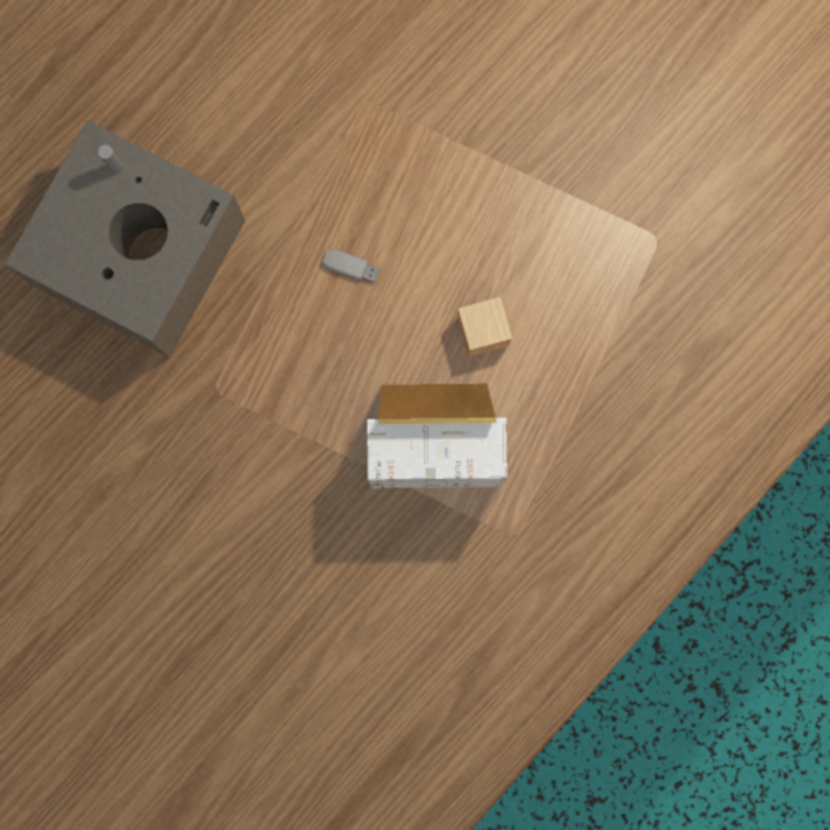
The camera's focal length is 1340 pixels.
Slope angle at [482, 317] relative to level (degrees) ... 0
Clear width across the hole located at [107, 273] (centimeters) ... 1
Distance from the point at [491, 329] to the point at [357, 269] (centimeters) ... 13
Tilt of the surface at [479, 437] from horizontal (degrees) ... 0
